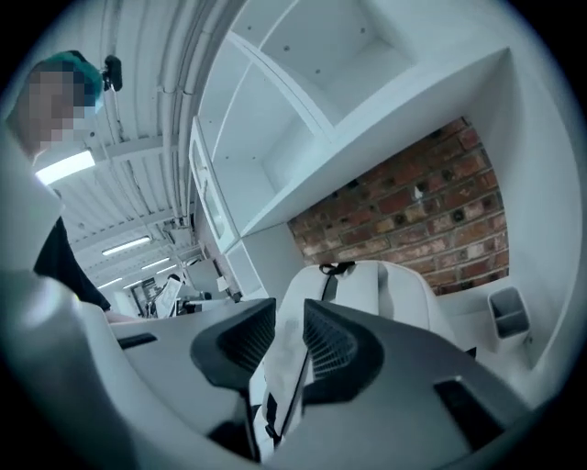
Check whether the point at [337, 257] lies at a greater depth than the point at [306, 277].
Yes.
Depth-wise, which is further back, the point at [224, 269] or the point at [394, 222]?
The point at [224, 269].
quick q: the brick wall @ [413, 211] farther from cam than the point at [217, 172]?
No.
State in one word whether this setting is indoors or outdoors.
Indoors
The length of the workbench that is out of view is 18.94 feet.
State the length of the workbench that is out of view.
The workbench that is out of view is 18.94 feet long.
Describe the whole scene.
A black two-fingered gripper points toward a white object with a dark strap or line down it, in front of a section of brick wall. White open shelving is above, and a small divided container is on the right. On the left, a person with a blurred face stands beneath a white ceiling with pipes and strip lights.
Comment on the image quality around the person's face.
The person's face is pixelated, so its features can't be made out.
